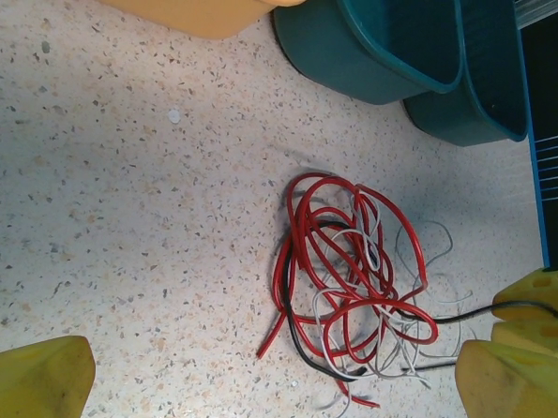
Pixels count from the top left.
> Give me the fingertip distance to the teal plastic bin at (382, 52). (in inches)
8 in
